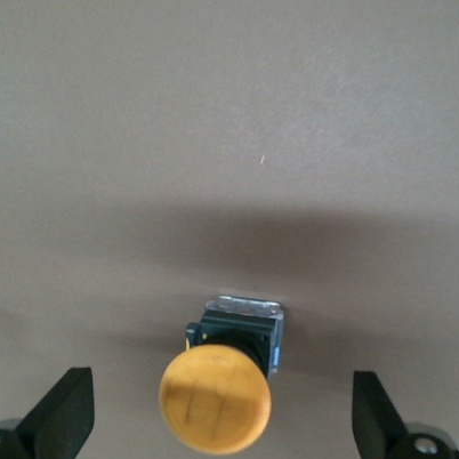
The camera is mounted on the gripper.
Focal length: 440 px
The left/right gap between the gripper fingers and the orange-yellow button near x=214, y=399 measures 0.003 m left.
